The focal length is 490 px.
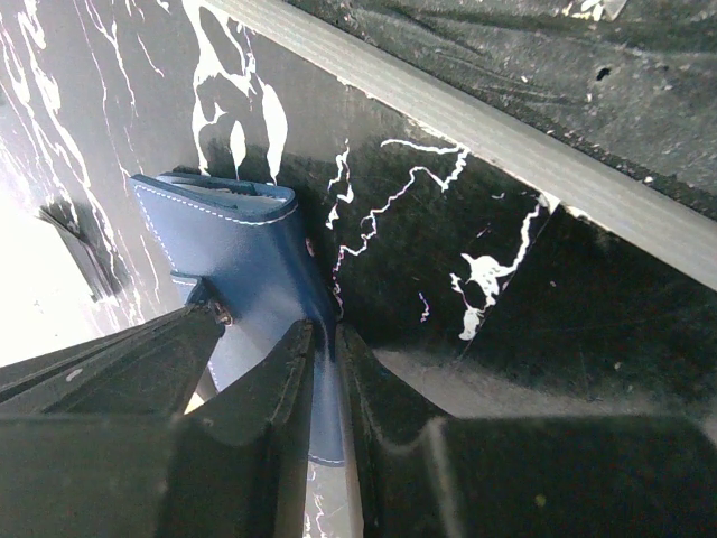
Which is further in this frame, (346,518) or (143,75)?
(346,518)

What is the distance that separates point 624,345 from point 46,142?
0.292m

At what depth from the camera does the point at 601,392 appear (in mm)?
97

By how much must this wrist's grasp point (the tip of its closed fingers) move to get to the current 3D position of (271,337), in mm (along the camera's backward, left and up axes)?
(-11, 18, -4)

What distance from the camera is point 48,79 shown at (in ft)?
0.684

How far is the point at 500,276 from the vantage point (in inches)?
3.90

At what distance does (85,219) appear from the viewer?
0.284 m

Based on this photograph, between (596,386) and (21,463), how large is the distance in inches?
3.82

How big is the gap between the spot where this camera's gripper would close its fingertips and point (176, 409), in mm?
56

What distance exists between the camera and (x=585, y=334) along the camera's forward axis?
0.093m

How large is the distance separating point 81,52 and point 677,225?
7.63 inches

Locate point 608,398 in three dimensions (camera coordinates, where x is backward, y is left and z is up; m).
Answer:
(-0.097, -0.049, -0.025)

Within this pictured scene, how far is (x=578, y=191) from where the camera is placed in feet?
0.272

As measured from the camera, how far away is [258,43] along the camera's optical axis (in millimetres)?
110

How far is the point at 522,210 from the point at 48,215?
364 millimetres

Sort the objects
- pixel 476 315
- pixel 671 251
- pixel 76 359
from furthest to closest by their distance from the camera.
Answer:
pixel 76 359 > pixel 476 315 > pixel 671 251

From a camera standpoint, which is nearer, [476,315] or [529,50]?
[529,50]

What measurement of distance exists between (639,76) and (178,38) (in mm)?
112

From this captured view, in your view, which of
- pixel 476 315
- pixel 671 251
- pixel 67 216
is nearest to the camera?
pixel 671 251

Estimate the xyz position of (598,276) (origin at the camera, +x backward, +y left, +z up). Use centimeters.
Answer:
(-8.5, -4.1, -0.1)

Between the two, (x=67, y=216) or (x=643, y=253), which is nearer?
(x=643, y=253)

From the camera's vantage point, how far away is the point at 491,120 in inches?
3.58

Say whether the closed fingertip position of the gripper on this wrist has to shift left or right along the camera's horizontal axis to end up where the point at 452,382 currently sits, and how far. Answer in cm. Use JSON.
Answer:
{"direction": "right", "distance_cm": 3.5}

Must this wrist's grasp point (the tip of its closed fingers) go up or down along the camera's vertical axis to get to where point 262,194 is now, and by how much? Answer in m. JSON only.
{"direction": "up", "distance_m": 0.040}

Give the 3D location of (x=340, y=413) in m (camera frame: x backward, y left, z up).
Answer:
(-0.160, 0.006, -0.048)

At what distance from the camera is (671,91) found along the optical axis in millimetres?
74

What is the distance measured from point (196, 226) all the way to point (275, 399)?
0.075 meters
